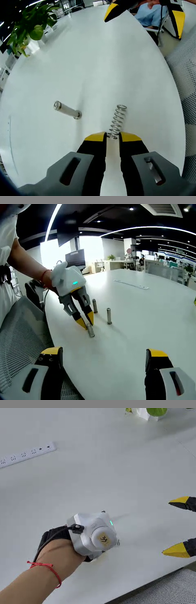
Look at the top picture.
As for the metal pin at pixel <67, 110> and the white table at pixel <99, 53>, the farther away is the white table.
